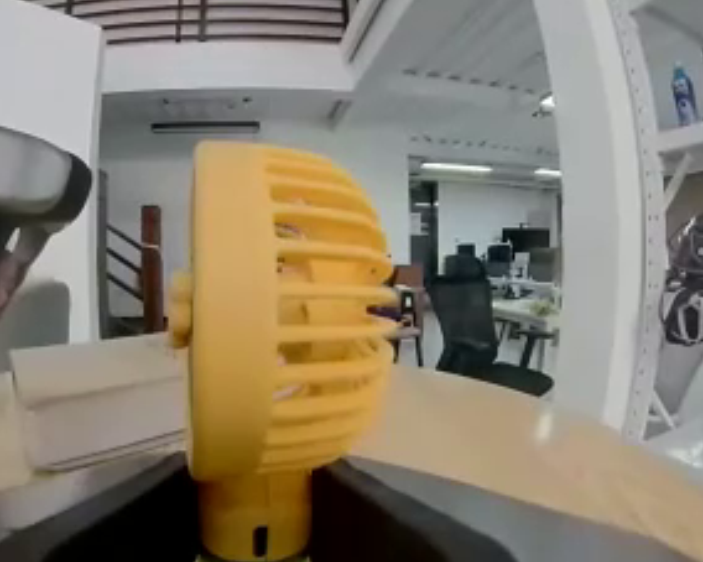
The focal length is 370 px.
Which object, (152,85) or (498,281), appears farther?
(498,281)

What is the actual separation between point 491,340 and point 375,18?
2.42 meters

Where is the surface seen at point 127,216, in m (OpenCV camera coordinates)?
(-2.552, -0.767, 3.769)

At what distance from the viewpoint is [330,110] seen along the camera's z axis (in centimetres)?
417.7

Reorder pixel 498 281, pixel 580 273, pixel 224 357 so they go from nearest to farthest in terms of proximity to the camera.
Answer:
pixel 224 357 → pixel 580 273 → pixel 498 281

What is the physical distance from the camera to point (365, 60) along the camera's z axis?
2.92 metres

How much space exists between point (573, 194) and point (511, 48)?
2.58 m

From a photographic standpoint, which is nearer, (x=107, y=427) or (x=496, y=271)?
(x=107, y=427)

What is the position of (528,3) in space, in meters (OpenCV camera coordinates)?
(1.350, -1.918, 2.307)

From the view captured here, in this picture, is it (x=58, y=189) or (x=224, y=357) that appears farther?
(x=58, y=189)

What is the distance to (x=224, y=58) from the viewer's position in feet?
9.69

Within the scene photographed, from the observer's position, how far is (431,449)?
0.25 metres

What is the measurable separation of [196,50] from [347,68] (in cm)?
140.6

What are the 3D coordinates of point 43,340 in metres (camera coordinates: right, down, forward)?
(-0.685, 0.140, 0.655)

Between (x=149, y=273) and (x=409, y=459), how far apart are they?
3253mm

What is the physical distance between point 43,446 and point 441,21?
3.15m

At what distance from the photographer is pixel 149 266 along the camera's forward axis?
294.4 cm

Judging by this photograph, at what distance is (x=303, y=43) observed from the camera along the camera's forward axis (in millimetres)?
3155

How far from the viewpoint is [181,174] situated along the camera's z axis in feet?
12.90

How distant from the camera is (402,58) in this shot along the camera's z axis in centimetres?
292.0

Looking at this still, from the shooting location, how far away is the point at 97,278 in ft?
5.21

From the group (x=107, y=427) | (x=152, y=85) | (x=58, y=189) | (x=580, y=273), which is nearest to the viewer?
(x=58, y=189)

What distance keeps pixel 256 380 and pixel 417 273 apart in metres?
4.70
